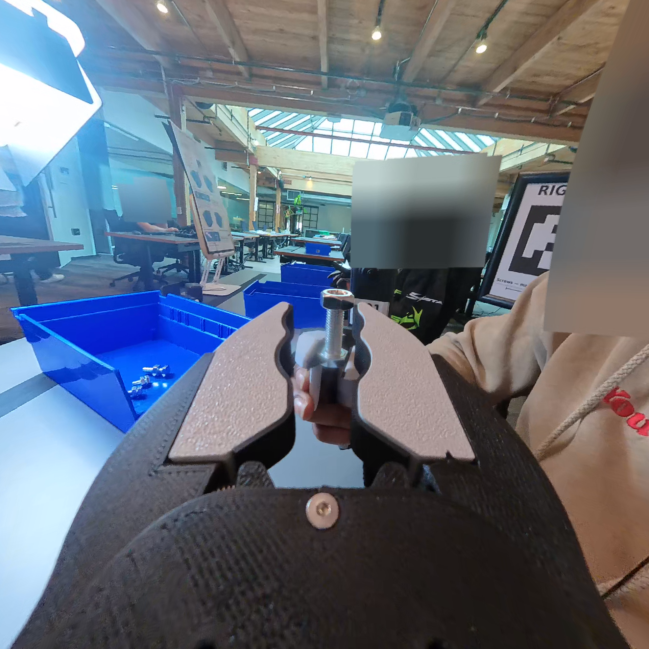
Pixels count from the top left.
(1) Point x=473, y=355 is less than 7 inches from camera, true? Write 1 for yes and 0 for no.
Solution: 0
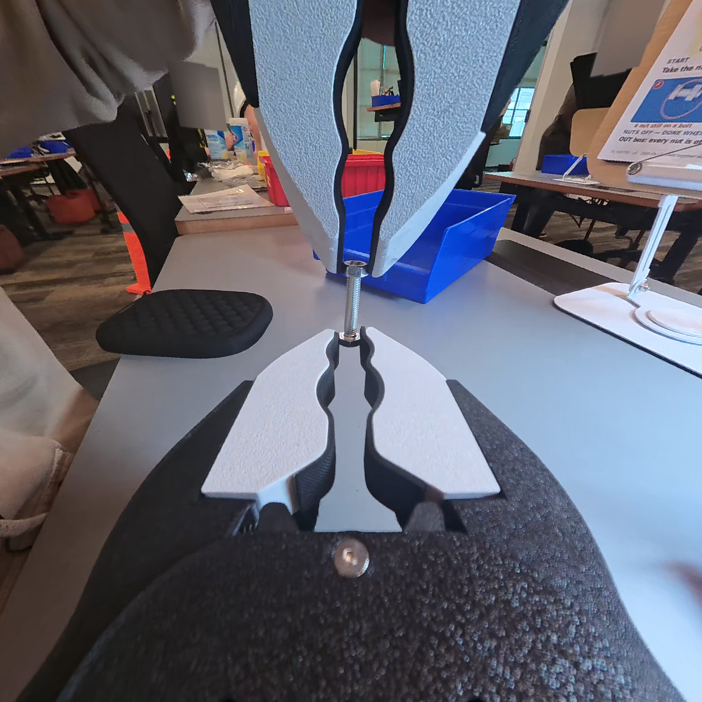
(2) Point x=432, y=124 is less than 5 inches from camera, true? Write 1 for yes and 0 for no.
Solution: 1
